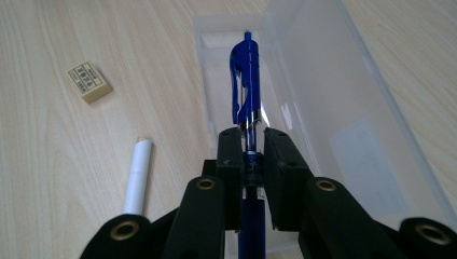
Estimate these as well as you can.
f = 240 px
The eraser — how long is it? Reply in plain English. Answer: Taking its longest dimension, the eraser measures about 3.2 centimeters.
Please work out how wide the eraser is. Reply in plain English. Answer: The real width of the eraser is roughly 2.0 centimeters.
Depth-wise, which is further back, the eraser or the box? Reply in plain English. Answer: Between the box and the eraser, the one that lies farther from the camera is the eraser.
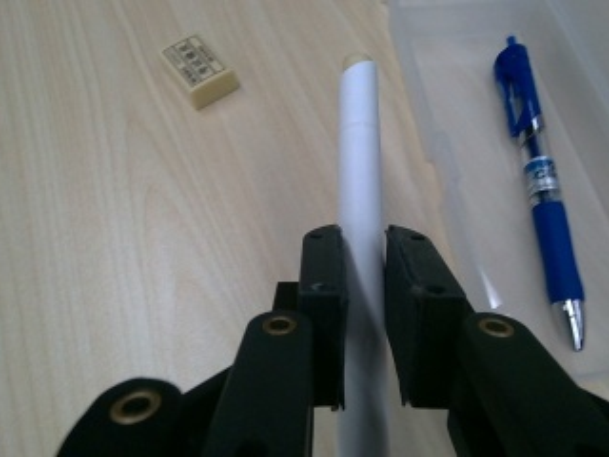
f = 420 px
The small beige eraser seen at (208, 79) — how long is it? Reply in plain English. Answer: Taking its longest dimension, the small beige eraser seen at (208, 79) measures about 3.2 centimeters.
Please work out how wide the small beige eraser seen at (208, 79) is. Reply in plain English. Answer: The real width of the small beige eraser seen at (208, 79) is roughly 1.9 centimeters.
Depth-wise, which is further back, the small beige eraser seen at (208, 79) or the white stick? Reply in plain English. Answer: Between the white stick and the small beige eraser seen at (208, 79), the one that lies farther from the camera is the small beige eraser.
